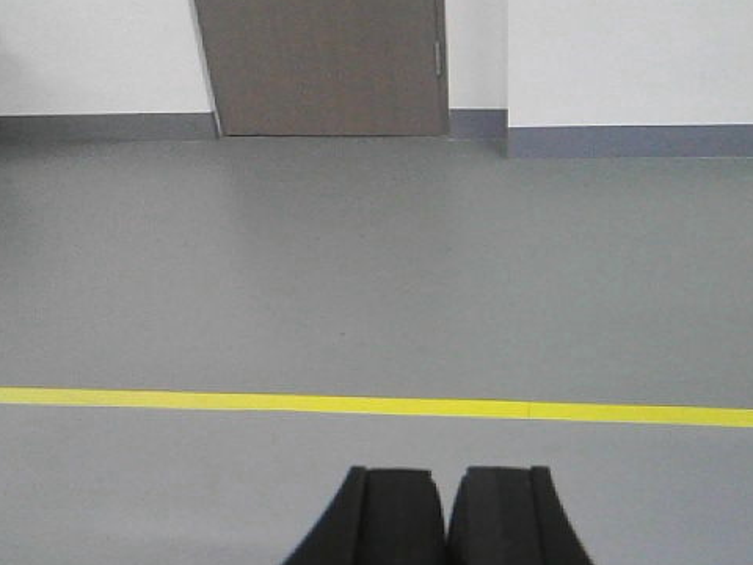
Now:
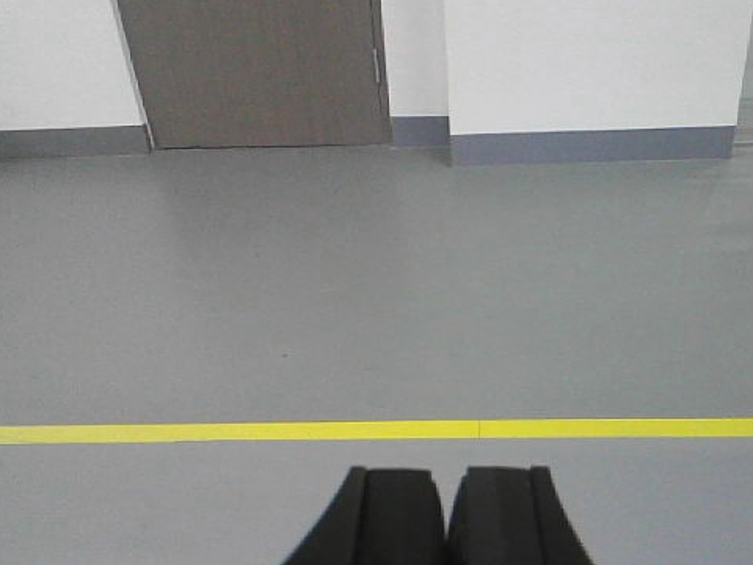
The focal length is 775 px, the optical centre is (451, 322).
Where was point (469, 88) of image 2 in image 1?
[529, 82]
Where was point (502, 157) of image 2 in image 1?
[558, 151]
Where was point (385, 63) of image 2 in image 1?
[446, 56]
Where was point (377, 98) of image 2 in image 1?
[436, 90]
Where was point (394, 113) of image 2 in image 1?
[453, 106]
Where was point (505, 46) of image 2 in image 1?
[566, 40]
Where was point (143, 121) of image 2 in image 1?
[212, 109]
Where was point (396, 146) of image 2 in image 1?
[453, 138]
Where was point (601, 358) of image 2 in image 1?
[651, 348]
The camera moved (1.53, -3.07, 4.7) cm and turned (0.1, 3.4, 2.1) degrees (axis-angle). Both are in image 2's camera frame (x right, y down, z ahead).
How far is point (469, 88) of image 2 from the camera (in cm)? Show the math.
Match in image 1: (529, 82)
Lens distortion: small
Corrected for the turn = (529, 82) rotated by (-0.1, -3.4, -2.1) degrees = (474, 83)
Disparity in x = 474 − 469 = 5 px, too small to triangulate
Estimated depth ≈ 253.8 cm
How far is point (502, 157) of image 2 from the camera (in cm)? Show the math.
Match in image 1: (558, 151)
Lens distortion: small
Corrected for the turn = (558, 151) rotated by (-0.1, -3.4, -2.1) degrees = (505, 151)
Disparity in y = 151 − 157 = -6 px, too small to triangulate
Estimated depth ≈ 264.6 cm
